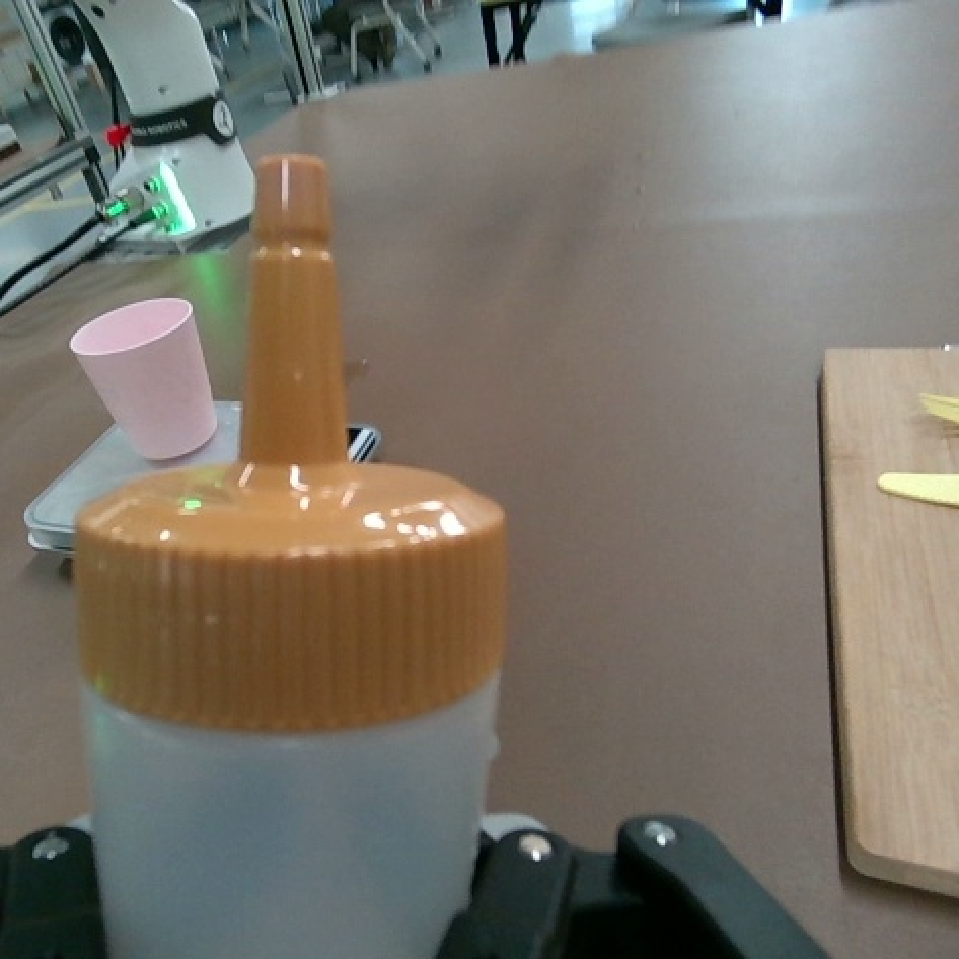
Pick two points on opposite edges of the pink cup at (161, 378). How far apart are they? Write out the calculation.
True size ≈ 6.4 cm
Opposite edges: (101, 393), (205, 368)
Size in pixels = √((205 - 101)² + (393 - 368)²) = 107 px
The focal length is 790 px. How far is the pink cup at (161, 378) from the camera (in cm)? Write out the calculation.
Distance from the camera = focal length · true size / size in pixels = 790 · 6.4 / 107 = 47.3 cm
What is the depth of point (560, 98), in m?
1.139
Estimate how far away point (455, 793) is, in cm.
8.8
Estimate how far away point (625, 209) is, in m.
0.763
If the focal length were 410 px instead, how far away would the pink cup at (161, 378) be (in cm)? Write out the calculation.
Distance from the camera = focal length · true size / size in pixels = 410 · 6.4 / 107 = 24.5 cm
